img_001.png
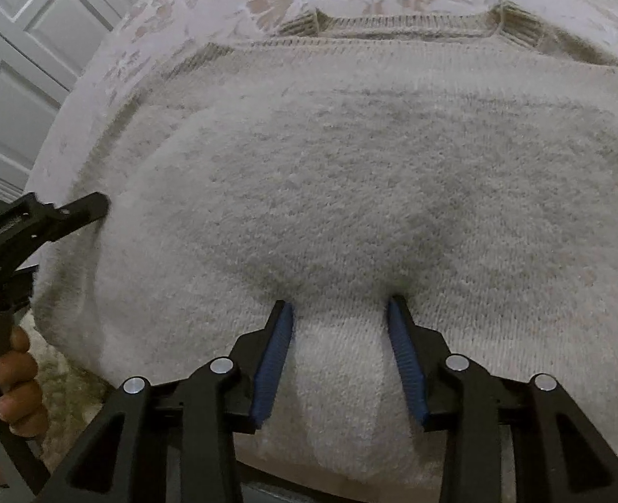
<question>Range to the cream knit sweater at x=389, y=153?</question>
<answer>approximately 12.7 centimetres</answer>
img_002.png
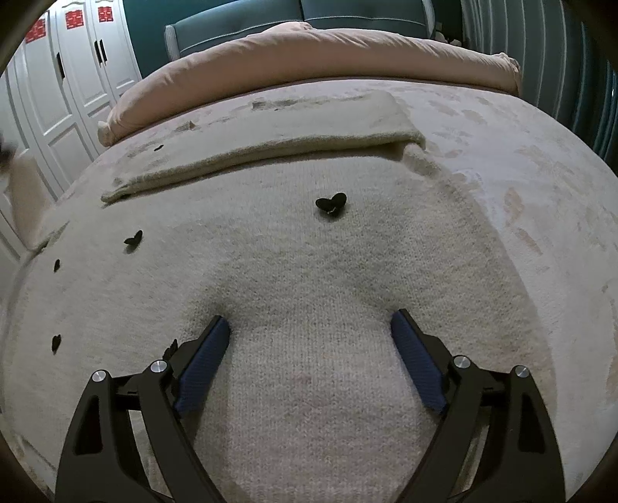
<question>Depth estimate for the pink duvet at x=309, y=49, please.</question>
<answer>approximately 50.8 centimetres</answer>
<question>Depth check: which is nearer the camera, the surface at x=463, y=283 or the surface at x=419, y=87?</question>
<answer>the surface at x=463, y=283</answer>
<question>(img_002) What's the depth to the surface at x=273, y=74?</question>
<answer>approximately 56.0 centimetres</answer>
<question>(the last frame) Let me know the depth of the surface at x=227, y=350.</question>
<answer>approximately 10.5 centimetres</answer>
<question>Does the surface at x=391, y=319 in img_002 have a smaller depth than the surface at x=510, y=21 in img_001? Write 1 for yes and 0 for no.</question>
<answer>1</answer>
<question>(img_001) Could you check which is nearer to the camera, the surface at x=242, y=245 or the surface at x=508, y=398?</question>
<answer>the surface at x=508, y=398</answer>
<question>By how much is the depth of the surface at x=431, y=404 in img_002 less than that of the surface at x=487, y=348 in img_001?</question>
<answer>3.2 centimetres</answer>
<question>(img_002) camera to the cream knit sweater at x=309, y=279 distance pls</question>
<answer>approximately 12.6 centimetres</answer>
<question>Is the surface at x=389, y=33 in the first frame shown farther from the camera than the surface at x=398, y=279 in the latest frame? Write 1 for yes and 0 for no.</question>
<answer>1</answer>
